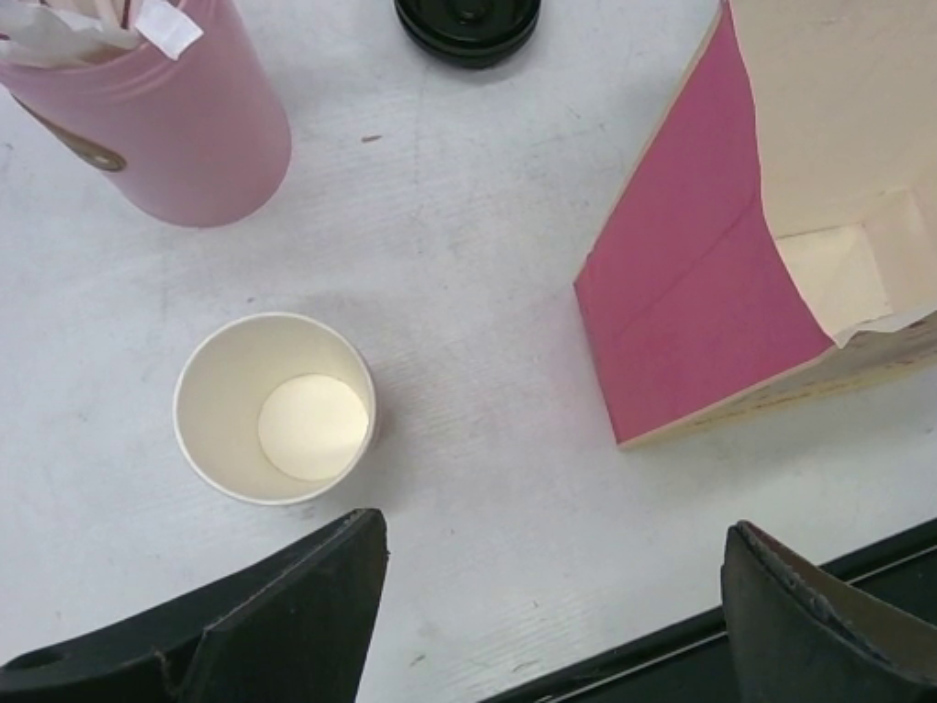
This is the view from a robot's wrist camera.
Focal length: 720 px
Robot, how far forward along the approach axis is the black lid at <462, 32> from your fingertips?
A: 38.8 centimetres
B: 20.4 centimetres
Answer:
A
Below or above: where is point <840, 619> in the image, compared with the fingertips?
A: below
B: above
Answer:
A
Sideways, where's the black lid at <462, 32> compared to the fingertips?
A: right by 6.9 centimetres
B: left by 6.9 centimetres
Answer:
B
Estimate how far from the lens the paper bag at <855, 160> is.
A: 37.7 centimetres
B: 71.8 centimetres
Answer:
A
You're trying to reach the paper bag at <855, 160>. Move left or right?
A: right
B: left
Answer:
A
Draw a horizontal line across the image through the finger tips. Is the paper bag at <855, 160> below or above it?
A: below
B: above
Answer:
B
